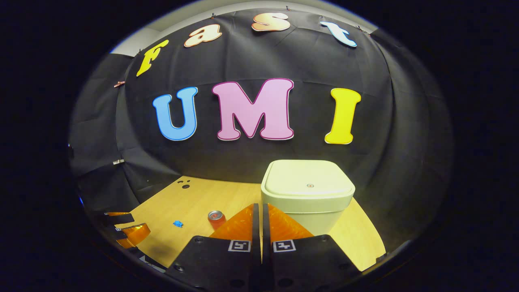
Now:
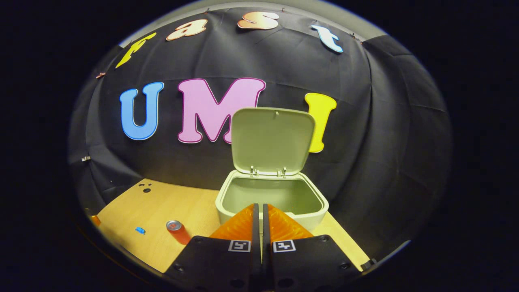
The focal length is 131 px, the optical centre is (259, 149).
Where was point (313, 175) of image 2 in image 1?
[345, 166]
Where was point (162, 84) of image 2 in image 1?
[196, 89]
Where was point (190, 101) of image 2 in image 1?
[226, 103]
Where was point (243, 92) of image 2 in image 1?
[274, 92]
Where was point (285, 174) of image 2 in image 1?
[319, 167]
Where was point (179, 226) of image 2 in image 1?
[220, 215]
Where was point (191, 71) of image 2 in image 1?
[222, 75]
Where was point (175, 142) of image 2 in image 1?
[214, 140]
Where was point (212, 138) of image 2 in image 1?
[250, 135]
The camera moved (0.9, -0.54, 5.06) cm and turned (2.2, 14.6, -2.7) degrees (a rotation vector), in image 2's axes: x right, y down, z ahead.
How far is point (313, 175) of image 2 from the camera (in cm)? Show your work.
In image 1: (345, 166)
Lens distortion: too large to triangulate
Estimated depth ≈ 64.1 cm
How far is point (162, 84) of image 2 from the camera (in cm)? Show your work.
In image 1: (196, 89)
Lens distortion: too large to triangulate
Estimated depth ≈ 37.1 cm
